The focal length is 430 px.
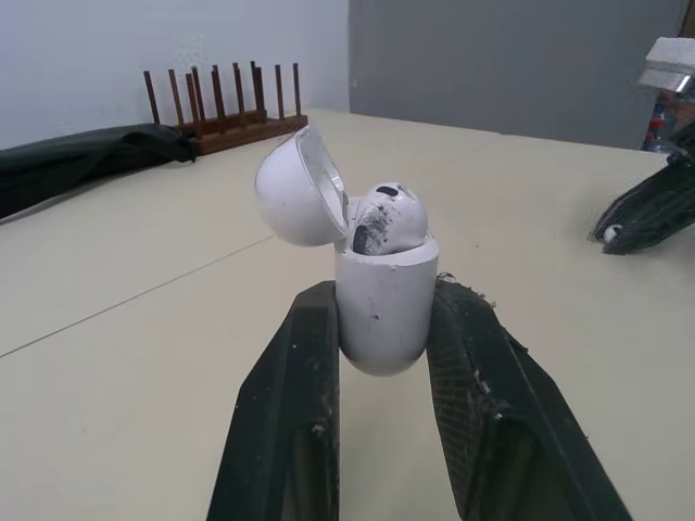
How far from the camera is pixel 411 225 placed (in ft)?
0.260

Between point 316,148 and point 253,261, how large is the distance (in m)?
0.227

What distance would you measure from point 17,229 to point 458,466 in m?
0.428

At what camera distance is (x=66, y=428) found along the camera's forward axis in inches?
6.89

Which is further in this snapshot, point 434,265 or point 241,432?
point 434,265

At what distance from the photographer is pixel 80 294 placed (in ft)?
0.876

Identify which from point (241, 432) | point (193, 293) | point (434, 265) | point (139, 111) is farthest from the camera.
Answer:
point (139, 111)

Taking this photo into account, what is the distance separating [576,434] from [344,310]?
43mm

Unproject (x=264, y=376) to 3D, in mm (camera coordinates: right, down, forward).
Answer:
(-13, 18, 67)

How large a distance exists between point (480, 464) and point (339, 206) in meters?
0.048

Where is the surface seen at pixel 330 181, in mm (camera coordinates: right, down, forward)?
(-3, -14, 80)

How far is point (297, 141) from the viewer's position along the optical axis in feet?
0.247

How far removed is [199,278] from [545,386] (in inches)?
9.86

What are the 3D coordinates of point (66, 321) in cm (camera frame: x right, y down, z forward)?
(-16.0, 3.6, 24.2)

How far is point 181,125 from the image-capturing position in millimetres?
585

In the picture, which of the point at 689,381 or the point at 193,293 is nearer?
the point at 689,381

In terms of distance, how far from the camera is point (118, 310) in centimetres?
25.0

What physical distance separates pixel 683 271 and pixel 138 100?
0.645m

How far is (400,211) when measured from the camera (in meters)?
0.079

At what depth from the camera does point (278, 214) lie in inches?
2.92

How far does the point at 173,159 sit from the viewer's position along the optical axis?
513 mm

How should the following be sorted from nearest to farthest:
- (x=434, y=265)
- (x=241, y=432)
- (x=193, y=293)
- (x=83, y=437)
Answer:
1. (x=241, y=432)
2. (x=434, y=265)
3. (x=83, y=437)
4. (x=193, y=293)

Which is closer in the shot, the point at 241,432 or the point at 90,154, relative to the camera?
the point at 241,432
